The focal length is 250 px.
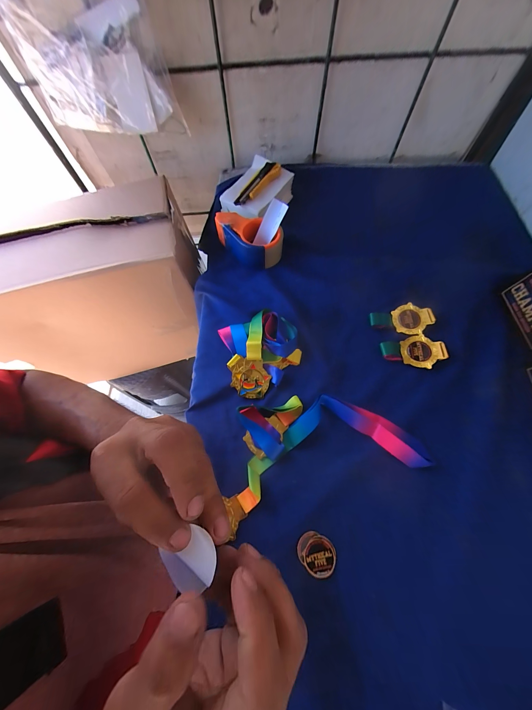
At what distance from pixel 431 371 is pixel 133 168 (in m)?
0.872

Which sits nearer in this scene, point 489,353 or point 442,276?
point 489,353

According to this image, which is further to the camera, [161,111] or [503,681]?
[161,111]

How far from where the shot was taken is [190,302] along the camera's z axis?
0.597 metres

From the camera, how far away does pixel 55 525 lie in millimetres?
189

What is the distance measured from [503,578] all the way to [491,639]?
0.065 meters

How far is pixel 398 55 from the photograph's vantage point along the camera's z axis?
0.471 metres

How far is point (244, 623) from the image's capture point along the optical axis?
11.9 centimetres

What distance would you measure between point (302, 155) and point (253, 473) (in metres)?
0.755

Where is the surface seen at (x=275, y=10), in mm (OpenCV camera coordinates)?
(17, -601, 429)

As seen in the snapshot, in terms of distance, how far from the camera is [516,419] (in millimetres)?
372

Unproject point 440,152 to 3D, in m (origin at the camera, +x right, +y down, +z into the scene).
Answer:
(0.443, -0.516, 0.625)

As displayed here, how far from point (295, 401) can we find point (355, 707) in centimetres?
33.8

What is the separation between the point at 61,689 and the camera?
0.156 m

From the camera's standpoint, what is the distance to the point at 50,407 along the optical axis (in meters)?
0.276

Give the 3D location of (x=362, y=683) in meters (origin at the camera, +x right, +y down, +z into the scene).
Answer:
(0.107, 0.364, 0.273)

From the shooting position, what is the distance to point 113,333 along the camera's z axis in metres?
0.628

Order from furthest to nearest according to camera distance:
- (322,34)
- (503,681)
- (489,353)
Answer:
(322,34), (489,353), (503,681)

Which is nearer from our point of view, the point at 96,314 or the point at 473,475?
the point at 473,475

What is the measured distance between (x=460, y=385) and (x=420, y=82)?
0.618 m

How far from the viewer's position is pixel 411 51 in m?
0.467

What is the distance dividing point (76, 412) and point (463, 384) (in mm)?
538

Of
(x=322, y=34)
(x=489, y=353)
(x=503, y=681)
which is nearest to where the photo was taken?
(x=503, y=681)
